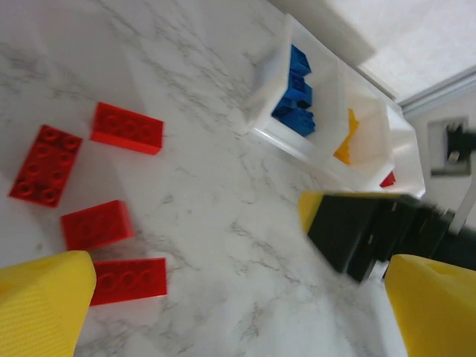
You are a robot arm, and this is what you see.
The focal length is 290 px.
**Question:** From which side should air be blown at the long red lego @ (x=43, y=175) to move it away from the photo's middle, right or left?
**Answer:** right

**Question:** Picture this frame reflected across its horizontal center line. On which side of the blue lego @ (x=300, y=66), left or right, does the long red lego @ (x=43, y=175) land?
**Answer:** left

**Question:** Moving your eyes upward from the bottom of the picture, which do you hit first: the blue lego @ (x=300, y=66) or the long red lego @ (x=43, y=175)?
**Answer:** the long red lego

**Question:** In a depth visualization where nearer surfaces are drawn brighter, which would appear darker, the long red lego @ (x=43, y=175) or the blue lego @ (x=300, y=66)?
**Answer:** the blue lego

